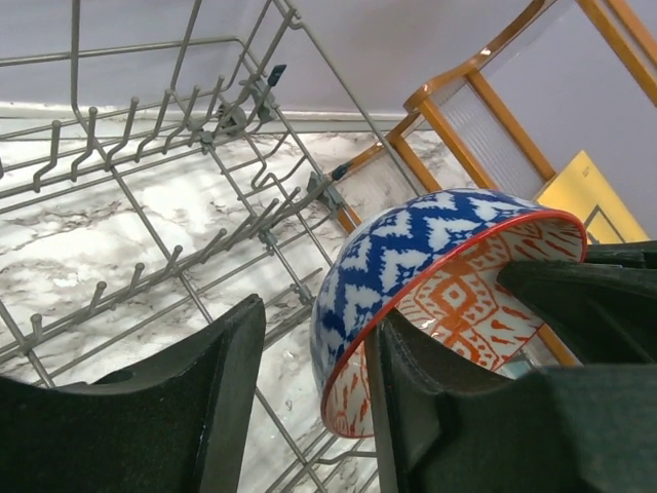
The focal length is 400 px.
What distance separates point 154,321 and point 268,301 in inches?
3.75

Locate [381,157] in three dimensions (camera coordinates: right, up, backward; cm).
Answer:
(6.8, 13.2, -56.2)

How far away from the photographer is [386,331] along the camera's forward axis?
0.10m

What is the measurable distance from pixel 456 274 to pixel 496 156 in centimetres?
29.1

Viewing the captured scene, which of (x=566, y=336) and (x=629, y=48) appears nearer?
(x=566, y=336)

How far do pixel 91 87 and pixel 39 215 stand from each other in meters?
0.12

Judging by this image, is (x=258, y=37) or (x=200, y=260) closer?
(x=200, y=260)

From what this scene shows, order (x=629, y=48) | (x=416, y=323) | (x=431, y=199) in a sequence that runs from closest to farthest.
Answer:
(x=431, y=199), (x=416, y=323), (x=629, y=48)

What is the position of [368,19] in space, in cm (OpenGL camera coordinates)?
(3.8, 24.7, -42.4)

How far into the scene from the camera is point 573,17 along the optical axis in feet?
1.83

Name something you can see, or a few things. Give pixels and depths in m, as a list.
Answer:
- bowl (411, 257): 0.113 m

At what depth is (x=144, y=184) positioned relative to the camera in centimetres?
37.3

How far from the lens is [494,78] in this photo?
0.66 m

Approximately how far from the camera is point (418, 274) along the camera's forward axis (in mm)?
108

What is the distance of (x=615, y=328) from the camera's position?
150mm

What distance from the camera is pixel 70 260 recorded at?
317 millimetres

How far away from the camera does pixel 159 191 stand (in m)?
0.38

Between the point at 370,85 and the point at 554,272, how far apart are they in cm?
45.2
